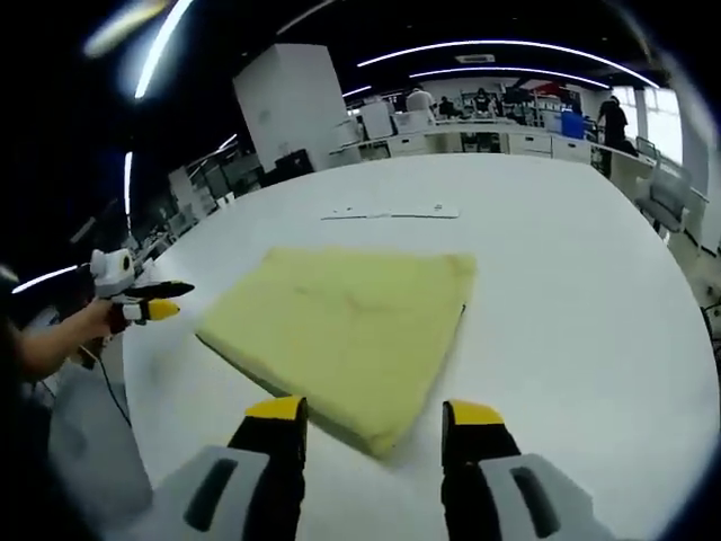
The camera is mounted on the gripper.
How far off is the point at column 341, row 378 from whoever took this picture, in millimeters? Somewhere near 191 millimeters.
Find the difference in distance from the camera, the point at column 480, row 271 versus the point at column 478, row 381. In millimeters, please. That's about 92 millimeters.
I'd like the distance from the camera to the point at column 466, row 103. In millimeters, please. Maybe 3757 millimeters.
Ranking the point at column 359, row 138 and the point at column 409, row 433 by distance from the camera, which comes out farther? The point at column 359, row 138 lies farther out.
